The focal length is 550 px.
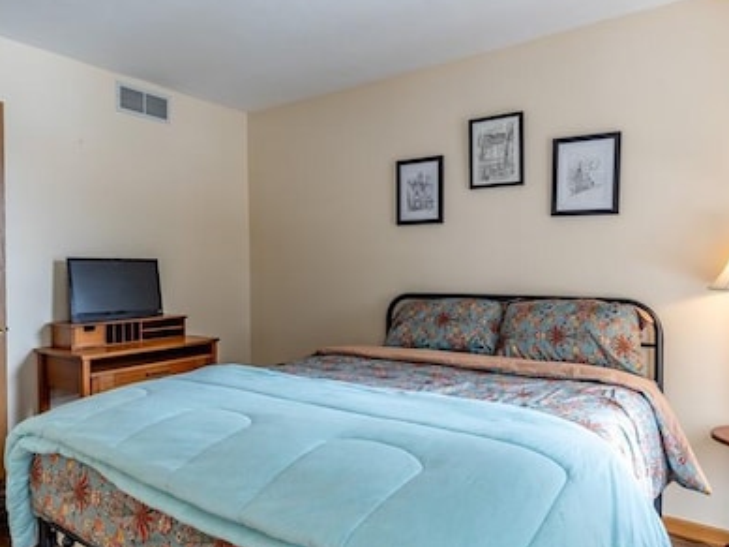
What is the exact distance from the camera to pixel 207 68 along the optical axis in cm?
340

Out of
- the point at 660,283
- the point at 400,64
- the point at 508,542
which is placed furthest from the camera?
the point at 400,64

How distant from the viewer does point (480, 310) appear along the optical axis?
295 centimetres

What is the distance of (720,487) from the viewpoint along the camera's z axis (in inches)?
98.9

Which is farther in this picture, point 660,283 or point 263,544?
point 660,283

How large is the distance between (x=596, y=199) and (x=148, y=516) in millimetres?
2458

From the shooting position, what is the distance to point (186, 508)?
119cm

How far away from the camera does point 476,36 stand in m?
2.98

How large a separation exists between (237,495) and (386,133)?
286cm

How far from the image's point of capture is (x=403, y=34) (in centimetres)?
295

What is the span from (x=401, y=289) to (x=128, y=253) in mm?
1755

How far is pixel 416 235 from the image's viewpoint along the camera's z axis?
3472 millimetres

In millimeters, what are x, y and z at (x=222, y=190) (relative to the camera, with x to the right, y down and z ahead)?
(-1079, -627, 4176)

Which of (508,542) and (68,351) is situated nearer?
(508,542)

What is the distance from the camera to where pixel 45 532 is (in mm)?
1676

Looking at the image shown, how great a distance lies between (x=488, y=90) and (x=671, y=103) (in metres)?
0.95

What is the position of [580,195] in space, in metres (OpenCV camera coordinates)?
(1.11, -0.40, 2.87)

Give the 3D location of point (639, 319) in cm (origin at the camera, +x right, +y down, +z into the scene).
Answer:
(128, 22, 260)

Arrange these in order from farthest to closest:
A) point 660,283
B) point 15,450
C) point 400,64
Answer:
point 400,64
point 660,283
point 15,450

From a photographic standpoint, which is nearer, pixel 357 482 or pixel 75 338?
pixel 357 482

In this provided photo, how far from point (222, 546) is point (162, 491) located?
194mm

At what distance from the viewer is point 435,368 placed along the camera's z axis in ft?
8.41

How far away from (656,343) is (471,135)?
4.89ft
